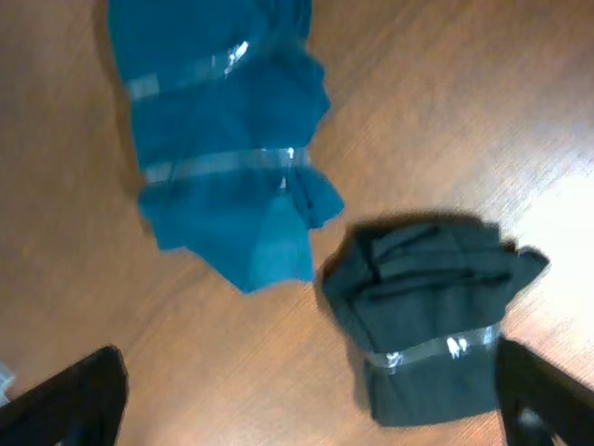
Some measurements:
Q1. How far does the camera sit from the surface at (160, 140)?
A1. 28.0 centimeters

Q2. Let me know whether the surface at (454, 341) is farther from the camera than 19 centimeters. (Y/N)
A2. Y

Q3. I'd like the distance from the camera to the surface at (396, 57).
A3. 29.2 centimeters

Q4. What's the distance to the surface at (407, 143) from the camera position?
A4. 30.3 centimeters

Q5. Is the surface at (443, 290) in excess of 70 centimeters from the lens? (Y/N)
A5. N

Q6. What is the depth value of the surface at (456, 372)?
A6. 30.0 centimeters

